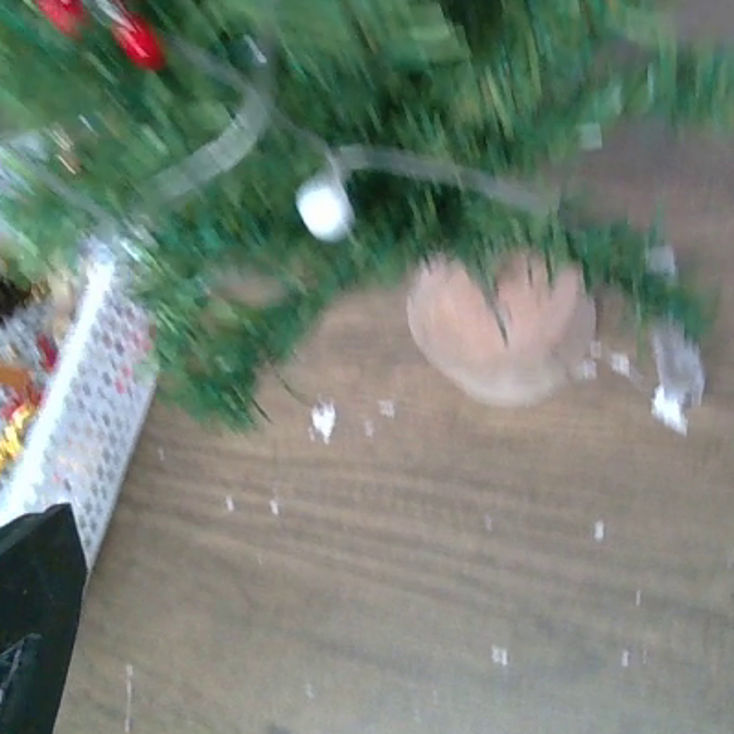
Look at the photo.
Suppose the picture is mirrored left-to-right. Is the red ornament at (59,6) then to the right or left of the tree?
Right.

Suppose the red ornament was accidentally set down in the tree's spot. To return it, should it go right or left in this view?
Left.

